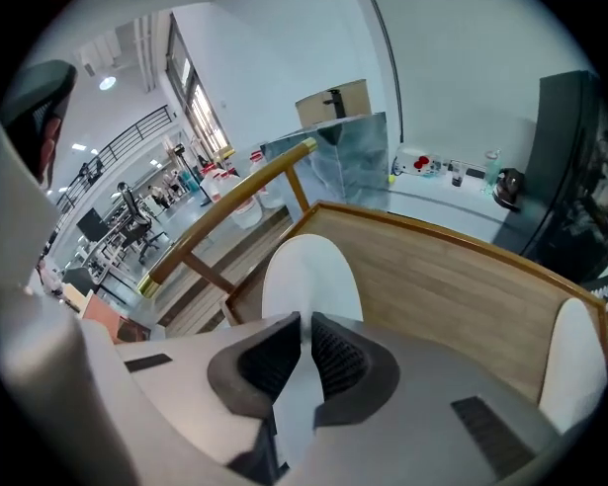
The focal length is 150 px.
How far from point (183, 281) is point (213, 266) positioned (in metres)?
0.37

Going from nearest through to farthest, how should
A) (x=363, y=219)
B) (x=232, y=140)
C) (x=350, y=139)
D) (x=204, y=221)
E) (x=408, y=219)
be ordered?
(x=204, y=221)
(x=408, y=219)
(x=363, y=219)
(x=350, y=139)
(x=232, y=140)

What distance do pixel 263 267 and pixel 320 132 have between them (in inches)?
18.85

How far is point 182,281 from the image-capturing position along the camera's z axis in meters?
1.15

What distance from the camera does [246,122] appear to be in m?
1.46

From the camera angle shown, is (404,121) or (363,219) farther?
(404,121)

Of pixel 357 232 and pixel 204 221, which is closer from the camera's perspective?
pixel 204 221

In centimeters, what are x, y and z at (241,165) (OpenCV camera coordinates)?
(-86.7, -107.4, 183.9)

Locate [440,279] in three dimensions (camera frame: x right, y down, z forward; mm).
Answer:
(181, 49, 153)

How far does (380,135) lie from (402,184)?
38.6 centimetres

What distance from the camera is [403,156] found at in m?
0.76

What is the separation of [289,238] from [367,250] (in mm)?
152

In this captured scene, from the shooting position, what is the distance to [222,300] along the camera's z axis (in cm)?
24.4

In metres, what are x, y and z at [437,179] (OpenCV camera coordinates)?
(0.832, -0.397, 0.695)

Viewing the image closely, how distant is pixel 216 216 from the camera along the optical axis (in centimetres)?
20.0

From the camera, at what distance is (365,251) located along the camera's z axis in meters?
0.23

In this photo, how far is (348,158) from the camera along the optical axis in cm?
51.0

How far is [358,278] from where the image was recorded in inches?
8.06

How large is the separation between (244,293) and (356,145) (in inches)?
25.05

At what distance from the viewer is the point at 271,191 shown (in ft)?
4.50

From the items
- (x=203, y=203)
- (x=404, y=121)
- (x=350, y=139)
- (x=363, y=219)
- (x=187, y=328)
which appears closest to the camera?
(x=363, y=219)

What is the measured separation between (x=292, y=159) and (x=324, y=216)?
0.13 meters

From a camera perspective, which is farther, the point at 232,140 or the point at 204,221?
the point at 232,140
